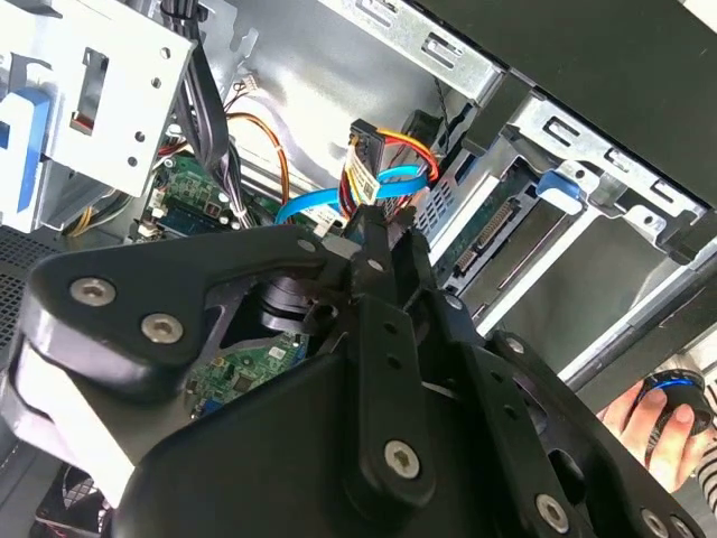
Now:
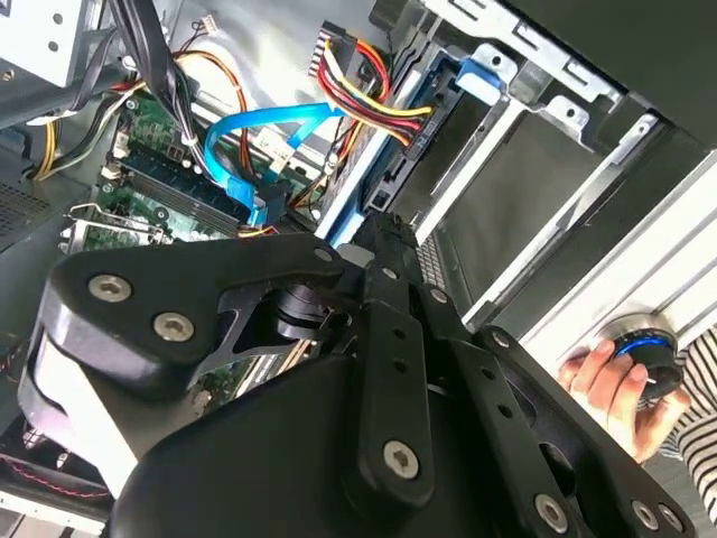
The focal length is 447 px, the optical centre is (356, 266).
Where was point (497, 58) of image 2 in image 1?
[581, 172]
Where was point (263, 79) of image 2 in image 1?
[302, 138]
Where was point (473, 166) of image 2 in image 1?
[544, 264]
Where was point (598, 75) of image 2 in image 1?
[685, 194]
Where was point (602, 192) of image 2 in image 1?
[676, 296]
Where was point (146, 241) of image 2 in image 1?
hidden
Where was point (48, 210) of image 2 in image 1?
hidden
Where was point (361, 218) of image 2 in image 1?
hidden
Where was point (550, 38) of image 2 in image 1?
[641, 162]
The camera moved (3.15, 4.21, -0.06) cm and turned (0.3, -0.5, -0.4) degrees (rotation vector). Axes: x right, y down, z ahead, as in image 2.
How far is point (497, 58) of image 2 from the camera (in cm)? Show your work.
Match in image 1: (581, 172)
Lens distortion: small
Without the rotation = (581, 172) rotated by (-0.3, 0.5, 0.4) degrees = (586, 176)
Parallax in y = 176 - 58 = 118 px
Pixels from centre = 176 - 266 = -90 px
Depth = (focal length * move down - pixels from centre * move ahead) / parallax = (447 * 4.21 - (-90) * (-0.06)) / 118 = (1881.87 - 5.4) / 118 = 1876.47 / 118 = 15.9 cm
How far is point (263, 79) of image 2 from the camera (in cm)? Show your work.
Match in image 1: (302, 138)
Lens distortion: small
Without the rotation = (302, 138) rotated by (-0.3, 0.5, 0.4) degrees = (307, 140)
Parallax in y = 140 - 79 = 61 px
Pixels from centre = 140 - 266 = -126 px
Depth = (focal length * move down - pixels from centre * move ahead) / parallax = (447 * 4.21 - (-126) * (-0.06)) / 61 = (1881.87 - 7.56) / 61 = 1874.31 / 61 = 30.7 cm
